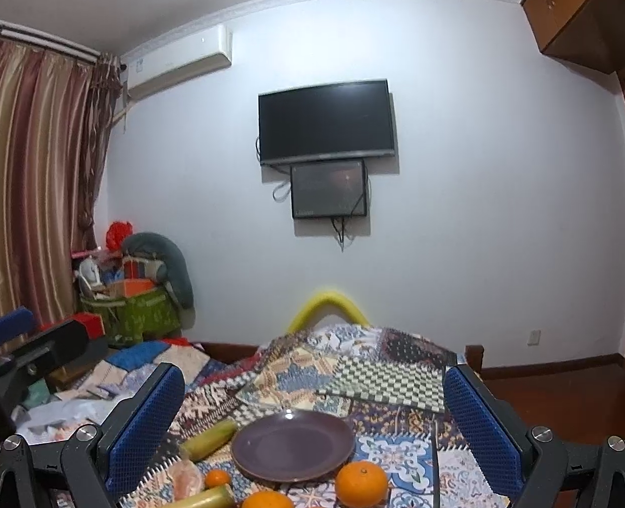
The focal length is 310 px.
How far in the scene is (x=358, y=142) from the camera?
59.16 inches

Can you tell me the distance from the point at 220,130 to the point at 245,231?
0.658 m

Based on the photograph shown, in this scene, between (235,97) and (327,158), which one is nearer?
(327,158)

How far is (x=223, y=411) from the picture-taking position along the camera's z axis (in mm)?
528

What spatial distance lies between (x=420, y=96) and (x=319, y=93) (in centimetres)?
54.3

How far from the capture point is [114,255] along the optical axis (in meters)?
1.768

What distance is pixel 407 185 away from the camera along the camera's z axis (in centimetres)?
154.1

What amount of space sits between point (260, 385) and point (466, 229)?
132.6cm

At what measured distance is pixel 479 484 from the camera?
0.293 metres

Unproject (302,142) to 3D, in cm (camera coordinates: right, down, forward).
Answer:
(-4.9, -58.8, 156.2)

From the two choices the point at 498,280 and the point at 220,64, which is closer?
the point at 498,280

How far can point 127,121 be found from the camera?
1907 millimetres

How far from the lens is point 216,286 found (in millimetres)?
1838

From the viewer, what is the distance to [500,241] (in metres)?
1.453

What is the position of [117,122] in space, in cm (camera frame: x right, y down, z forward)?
(-151.9, -107.2, 193.1)

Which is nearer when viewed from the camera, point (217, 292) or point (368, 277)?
point (368, 277)

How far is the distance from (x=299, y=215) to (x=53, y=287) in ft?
5.092

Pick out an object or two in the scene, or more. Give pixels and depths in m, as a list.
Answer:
- dark television (326,122): 1.524 m
- busy patchwork cloth (386,381): 0.640 m
